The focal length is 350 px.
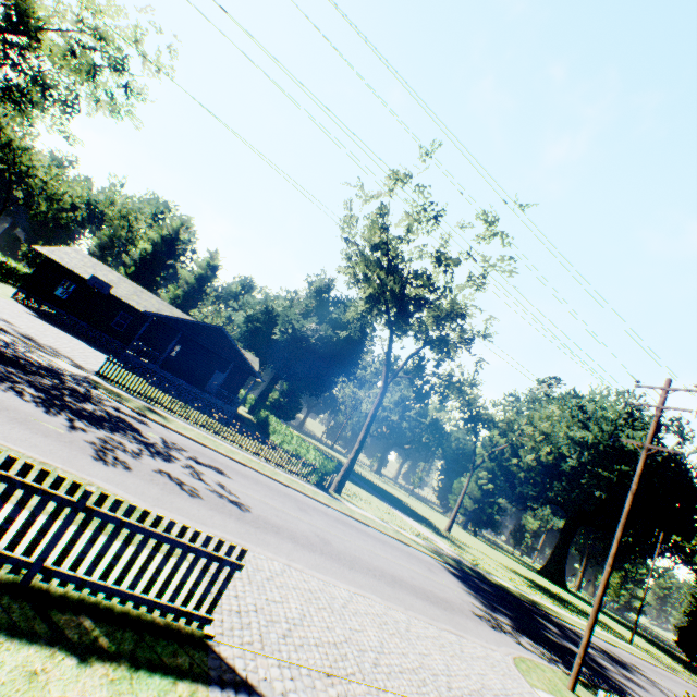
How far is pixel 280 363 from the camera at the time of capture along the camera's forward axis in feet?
163

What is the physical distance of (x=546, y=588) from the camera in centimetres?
4466

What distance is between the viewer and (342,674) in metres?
6.06

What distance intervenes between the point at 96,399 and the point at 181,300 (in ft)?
199

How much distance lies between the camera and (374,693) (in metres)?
6.06

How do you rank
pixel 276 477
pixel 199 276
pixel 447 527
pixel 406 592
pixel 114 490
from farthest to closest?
pixel 199 276 > pixel 447 527 > pixel 276 477 > pixel 406 592 > pixel 114 490

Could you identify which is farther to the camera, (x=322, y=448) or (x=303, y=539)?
(x=322, y=448)

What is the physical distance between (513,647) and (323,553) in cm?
850

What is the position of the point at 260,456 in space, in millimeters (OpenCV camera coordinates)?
(-5318, 6573, 21141)

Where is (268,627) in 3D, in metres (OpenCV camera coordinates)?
(-1.41, 4.92, 6.13)

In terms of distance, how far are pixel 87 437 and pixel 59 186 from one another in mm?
75239

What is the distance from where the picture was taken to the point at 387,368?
1073 inches

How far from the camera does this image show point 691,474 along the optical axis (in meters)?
57.9

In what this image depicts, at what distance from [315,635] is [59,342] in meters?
23.6

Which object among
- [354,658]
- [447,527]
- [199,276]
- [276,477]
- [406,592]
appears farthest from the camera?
[199,276]

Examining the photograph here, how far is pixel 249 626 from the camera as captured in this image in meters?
5.90

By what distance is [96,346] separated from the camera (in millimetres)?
29094

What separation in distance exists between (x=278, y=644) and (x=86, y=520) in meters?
3.77

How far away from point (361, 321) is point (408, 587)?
37.0m

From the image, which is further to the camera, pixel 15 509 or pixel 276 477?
pixel 276 477

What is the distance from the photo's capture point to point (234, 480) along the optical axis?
13.8 metres

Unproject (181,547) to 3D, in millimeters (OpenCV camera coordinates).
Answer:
(-2404, 2858, 5012)

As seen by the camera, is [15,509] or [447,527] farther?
[447,527]
